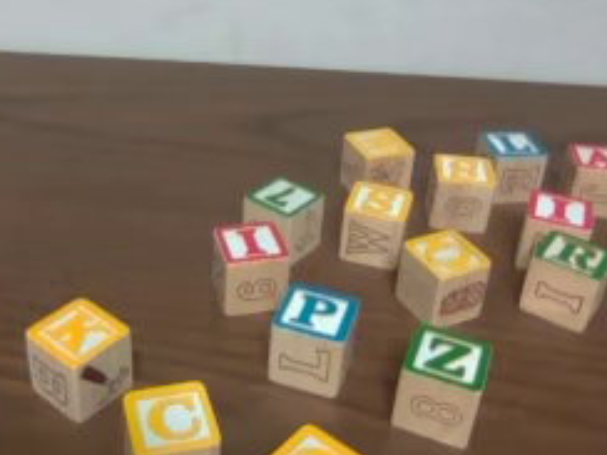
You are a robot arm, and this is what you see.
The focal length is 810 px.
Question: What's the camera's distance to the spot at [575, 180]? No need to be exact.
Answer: approx. 18 in

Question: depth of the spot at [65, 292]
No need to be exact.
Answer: approx. 15 in

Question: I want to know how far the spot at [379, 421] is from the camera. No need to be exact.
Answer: approx. 13 in

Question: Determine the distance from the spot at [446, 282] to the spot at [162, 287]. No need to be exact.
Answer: approx. 5 in

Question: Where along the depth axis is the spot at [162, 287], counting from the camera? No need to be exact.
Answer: approx. 15 in

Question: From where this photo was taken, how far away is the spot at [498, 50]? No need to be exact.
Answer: approx. 24 in

